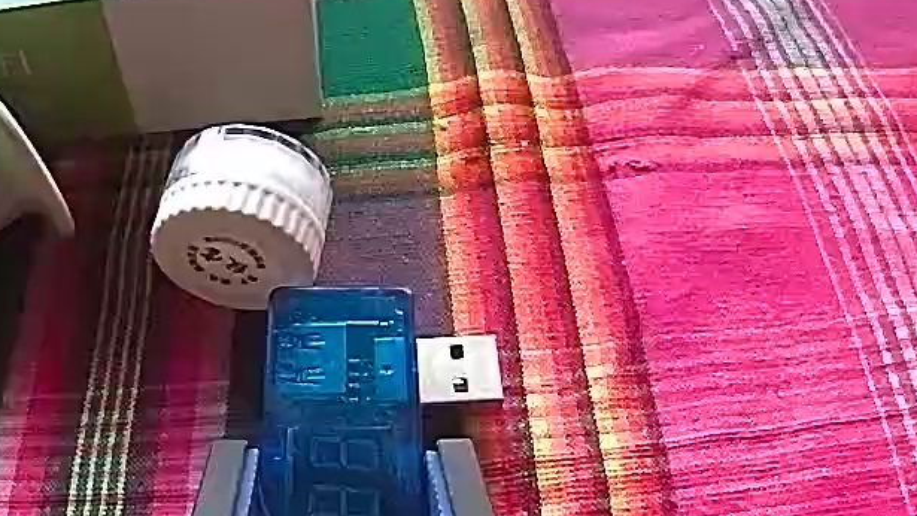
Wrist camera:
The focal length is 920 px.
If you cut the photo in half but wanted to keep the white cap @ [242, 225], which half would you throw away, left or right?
Right

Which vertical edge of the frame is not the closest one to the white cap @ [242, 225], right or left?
Right

